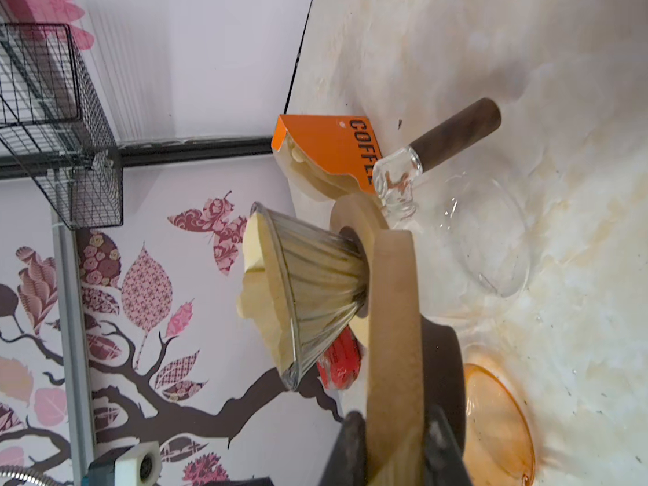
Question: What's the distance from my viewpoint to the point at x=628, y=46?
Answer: around 17.2 centimeters

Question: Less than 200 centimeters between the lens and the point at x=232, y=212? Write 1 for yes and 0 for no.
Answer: 1

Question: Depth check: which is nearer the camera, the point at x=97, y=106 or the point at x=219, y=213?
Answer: the point at x=97, y=106

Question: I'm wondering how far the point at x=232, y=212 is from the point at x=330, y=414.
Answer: around 48.3 centimeters

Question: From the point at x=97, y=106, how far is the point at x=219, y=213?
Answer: around 30.5 centimeters

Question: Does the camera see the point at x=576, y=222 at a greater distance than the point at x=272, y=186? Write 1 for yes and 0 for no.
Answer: 0

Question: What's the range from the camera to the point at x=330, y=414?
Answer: around 89.3 centimeters

